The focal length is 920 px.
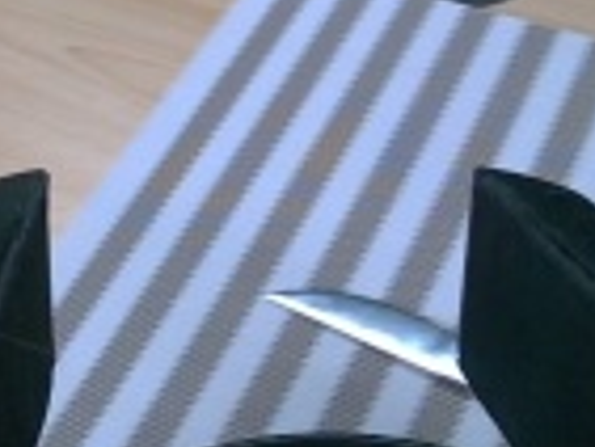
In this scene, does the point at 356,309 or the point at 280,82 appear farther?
the point at 280,82

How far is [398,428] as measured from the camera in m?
0.26

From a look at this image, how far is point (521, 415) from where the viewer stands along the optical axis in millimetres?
90

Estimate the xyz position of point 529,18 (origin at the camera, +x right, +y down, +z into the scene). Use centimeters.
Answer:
(8.2, -7.4, 33.8)

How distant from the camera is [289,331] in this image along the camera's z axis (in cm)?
27.6

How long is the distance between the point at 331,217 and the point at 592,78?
10.2cm

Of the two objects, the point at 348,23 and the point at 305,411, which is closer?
the point at 305,411

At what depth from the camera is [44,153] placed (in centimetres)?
32.2

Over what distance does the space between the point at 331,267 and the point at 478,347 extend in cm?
18.8

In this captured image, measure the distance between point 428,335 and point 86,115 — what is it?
0.15 meters

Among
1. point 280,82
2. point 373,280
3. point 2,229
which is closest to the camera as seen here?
point 2,229

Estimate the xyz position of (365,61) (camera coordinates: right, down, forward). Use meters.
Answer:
(0.023, -0.058, 0.332)

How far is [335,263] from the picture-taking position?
0.944 feet

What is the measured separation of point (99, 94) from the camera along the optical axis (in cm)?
33.5

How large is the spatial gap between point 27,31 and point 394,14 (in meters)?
0.14

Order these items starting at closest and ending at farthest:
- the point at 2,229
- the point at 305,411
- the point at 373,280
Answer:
the point at 2,229, the point at 305,411, the point at 373,280

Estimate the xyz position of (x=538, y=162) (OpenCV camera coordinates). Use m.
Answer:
(0.075, -0.020, 0.303)

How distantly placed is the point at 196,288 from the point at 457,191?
8.8 centimetres

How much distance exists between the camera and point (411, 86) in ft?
1.07

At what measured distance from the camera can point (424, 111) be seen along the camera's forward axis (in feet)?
1.04

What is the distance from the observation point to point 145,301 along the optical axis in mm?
285
